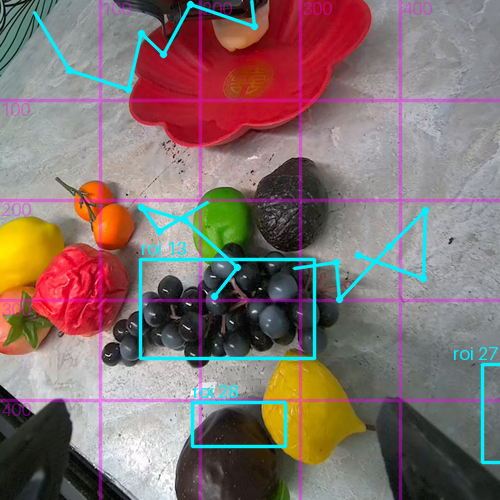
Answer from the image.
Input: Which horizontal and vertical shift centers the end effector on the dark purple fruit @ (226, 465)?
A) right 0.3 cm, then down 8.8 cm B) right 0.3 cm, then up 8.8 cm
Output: A) right 0.3 cm, then down 8.8 cm
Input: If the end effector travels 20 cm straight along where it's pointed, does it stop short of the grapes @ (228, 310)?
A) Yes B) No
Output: B) No
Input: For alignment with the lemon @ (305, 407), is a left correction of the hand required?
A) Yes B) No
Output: B) No
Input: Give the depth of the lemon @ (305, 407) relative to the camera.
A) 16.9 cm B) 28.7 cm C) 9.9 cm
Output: A) 16.9 cm
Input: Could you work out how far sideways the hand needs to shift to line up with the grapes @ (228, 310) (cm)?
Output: Right 0.6 cm.
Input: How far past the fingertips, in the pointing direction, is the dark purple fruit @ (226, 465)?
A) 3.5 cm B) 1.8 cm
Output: A) 3.5 cm
